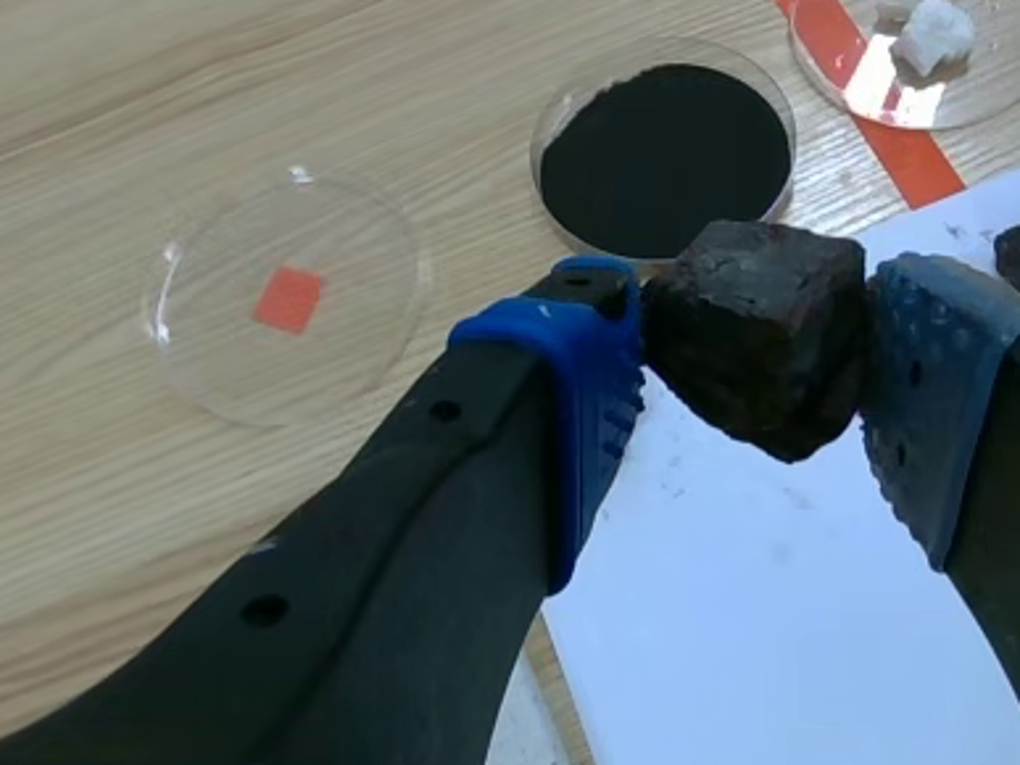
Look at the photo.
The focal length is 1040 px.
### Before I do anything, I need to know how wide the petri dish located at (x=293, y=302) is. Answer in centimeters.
Just about 9.2 cm.

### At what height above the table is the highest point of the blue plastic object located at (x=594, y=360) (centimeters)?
It reaches 18.2 cm.

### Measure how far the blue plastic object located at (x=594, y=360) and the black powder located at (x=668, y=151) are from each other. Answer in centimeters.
I'd say 22.7 cm.

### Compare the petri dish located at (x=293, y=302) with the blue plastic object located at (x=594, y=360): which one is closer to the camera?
The blue plastic object is in front.

